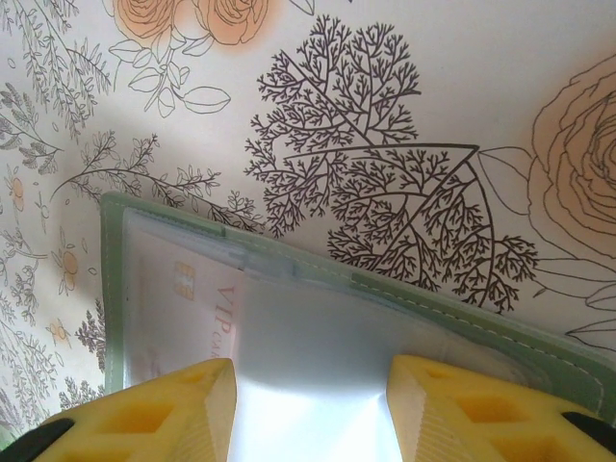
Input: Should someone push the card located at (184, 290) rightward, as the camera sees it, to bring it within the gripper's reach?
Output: yes
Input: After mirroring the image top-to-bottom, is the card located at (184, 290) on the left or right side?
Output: left
